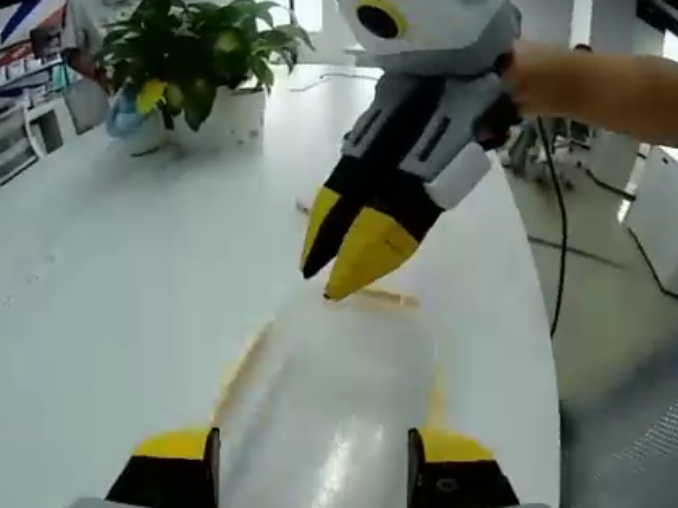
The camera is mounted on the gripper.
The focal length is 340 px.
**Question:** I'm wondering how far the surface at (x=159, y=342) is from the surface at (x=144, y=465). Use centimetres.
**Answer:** 22.9 cm

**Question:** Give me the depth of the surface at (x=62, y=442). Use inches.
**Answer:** 6.8 in

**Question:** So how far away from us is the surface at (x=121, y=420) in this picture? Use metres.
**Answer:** 0.203 m

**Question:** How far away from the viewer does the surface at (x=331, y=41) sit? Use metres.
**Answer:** 4.266 m

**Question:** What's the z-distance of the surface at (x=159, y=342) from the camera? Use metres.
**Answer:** 0.266 m

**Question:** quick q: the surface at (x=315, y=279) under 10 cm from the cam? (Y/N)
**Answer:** N

